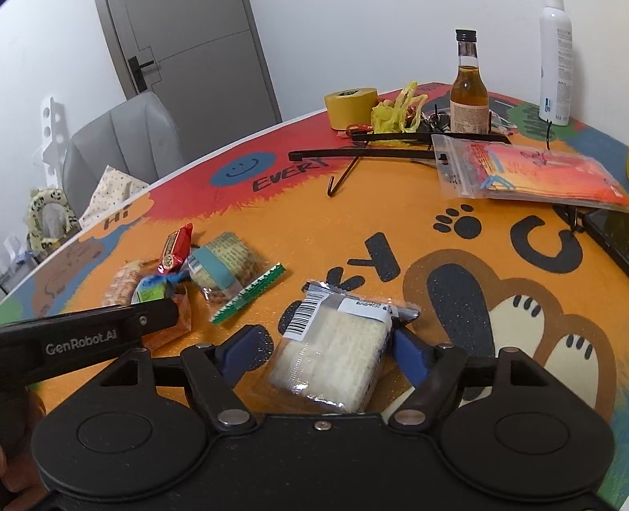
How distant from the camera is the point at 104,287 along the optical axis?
265 mm

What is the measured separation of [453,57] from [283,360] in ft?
2.523

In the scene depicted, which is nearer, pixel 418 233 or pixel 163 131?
pixel 418 233

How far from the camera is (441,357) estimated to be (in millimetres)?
86

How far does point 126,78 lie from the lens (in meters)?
1.238

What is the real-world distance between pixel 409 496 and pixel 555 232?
0.241 m

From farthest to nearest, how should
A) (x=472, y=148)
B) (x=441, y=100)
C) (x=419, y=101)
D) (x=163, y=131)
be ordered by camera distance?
(x=163, y=131), (x=441, y=100), (x=419, y=101), (x=472, y=148)

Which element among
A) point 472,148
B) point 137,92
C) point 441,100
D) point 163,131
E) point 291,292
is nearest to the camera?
point 291,292

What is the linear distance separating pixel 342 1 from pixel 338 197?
3.075 ft

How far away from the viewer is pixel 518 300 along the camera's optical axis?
0.155 meters

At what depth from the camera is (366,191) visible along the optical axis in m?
0.275

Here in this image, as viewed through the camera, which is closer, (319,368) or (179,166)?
(319,368)

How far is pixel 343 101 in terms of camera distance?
1.249 ft

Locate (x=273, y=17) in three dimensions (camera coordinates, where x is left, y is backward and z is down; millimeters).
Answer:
(224, -1188, -1236)

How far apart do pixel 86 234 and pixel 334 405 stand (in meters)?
0.481

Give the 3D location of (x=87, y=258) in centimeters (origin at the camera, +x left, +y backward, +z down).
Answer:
(31.2, -32.6, 0.4)

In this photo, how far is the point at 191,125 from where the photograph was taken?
160.1cm

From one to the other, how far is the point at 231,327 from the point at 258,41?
188.7cm

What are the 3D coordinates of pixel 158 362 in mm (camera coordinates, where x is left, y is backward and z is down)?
(50, -83, 34)

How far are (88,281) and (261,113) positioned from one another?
1.764m

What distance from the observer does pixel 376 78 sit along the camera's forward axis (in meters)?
0.857

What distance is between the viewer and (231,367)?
0.333ft

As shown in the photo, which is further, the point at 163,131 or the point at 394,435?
the point at 163,131
